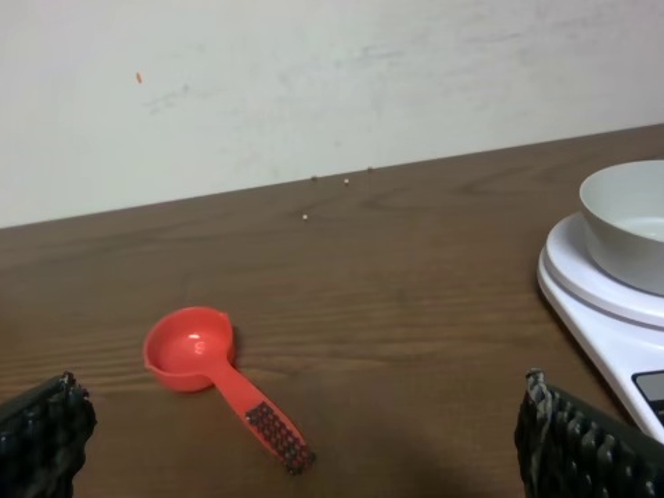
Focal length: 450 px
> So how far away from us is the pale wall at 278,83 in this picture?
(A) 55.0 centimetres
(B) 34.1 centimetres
(A)
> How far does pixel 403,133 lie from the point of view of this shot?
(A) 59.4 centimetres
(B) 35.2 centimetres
(A)
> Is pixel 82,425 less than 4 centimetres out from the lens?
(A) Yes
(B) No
(B)
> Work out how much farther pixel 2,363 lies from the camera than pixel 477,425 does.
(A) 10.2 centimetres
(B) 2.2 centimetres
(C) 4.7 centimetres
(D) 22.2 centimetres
(A)
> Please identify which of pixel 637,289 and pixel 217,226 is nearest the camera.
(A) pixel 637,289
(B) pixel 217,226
(A)
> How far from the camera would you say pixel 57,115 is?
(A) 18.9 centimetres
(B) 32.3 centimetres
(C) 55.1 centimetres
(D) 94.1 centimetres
(C)
